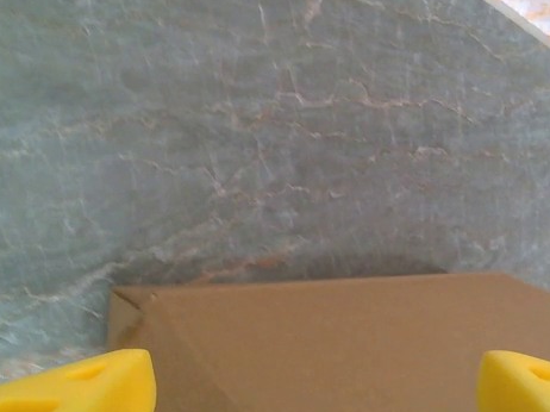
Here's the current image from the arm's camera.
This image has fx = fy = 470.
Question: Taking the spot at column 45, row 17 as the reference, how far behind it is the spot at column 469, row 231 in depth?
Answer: 18.3 centimeters

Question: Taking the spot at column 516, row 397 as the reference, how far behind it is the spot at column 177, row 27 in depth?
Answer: 17.9 centimeters

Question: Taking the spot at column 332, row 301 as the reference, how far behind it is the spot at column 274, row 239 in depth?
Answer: 6.0 centimeters

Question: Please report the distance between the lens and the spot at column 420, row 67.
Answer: 36.0 centimeters

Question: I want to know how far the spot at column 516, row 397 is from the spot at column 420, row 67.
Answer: 32.7 centimeters

